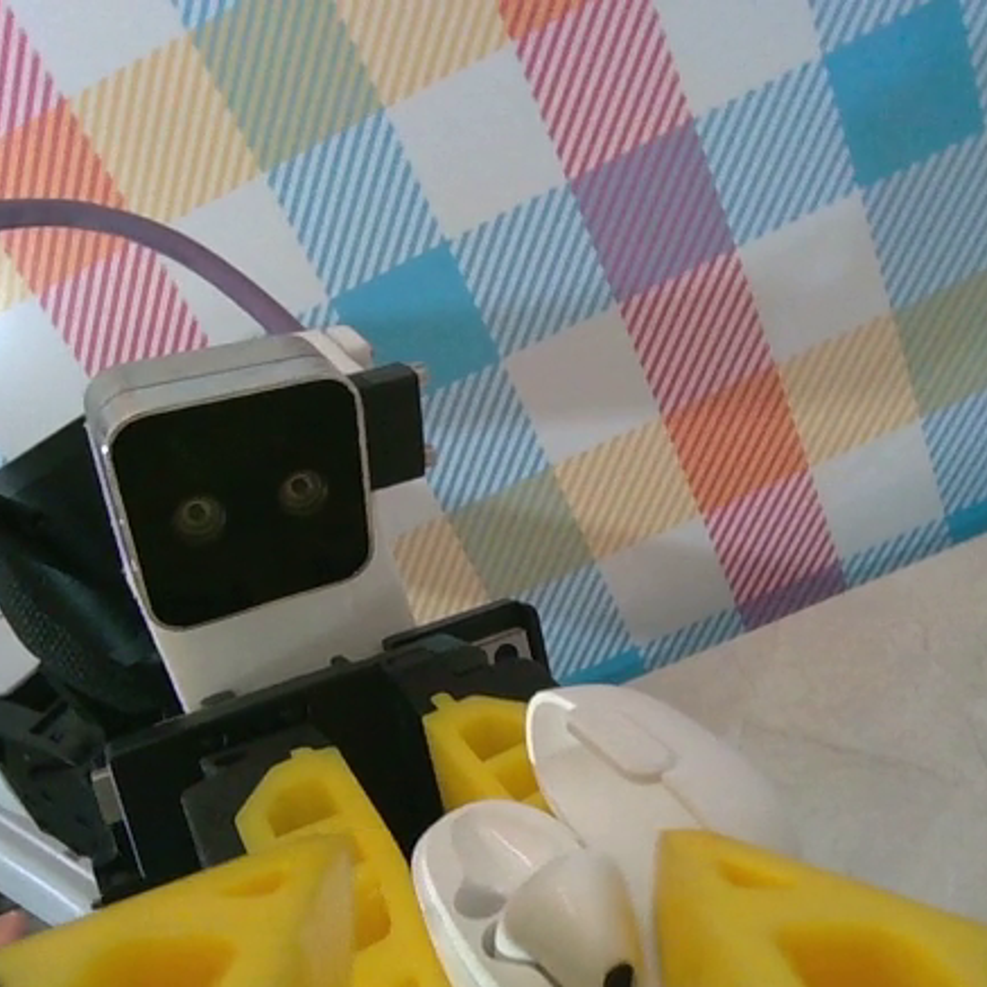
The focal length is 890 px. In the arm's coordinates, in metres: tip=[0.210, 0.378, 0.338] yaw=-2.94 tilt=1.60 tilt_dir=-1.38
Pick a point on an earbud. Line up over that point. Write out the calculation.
Earbud: at (572, 924)
Spot straight below the gripper: (530, 928)
Error right in the picture ≈ 0.005 m
Error up in the picture ≈ -0.001 m
Picture right, in the arm's axes = (cos(yaw), sin(yaw)) = (cos(-2.94), sin(-2.94)) = (-0.980, -0.200)
Picture up, in the arm's axes = (-sin(yaw), cos(yaw)) = (0.200, -0.980)
Move = error right × picture right + error up × picture up = 0.005 × (-0.980, -0.200) + (-0.001) × (0.200, -0.980) = (-0.005, 0.000) m
Goal = tip + move = (0.210, 0.378) + (-0.005, 0.000) = (0.205, 0.378) m
Distance to move = √((-0.005)² + 0.000²) = 0.005 m
Lined up to begin with (within 0.02 m)? 0.005 < 0.02, so yes
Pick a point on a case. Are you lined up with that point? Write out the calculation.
Case: at (477, 893)
Spot straight below the gripper: (530, 928)
Error right in the picture ≈ -0.008 m
Error up in the picture ≈ 0.011 m
Picture right, in the arm's axes = (cos(yaw), sin(yaw)) = (cos(-2.94), sin(-2.94)) = (-0.980, -0.200)
Picture up, in the arm's axes = (-sin(yaw), cos(yaw)) = (0.200, -0.980)
Move = error right × picture right + error up × picture up = -0.008 × (-0.980, -0.200) + 0.011 × (0.200, -0.980) = (0.010, -0.009) m
Goal = tip + move = (0.210, 0.378) + (0.010, -0.009) = (0.220, 0.369) m
Distance to move = √(0.010² + (-0.009)²) = 0.013 m
Lined up (within 0.02 m)? 0.013 < 0.02, so yes
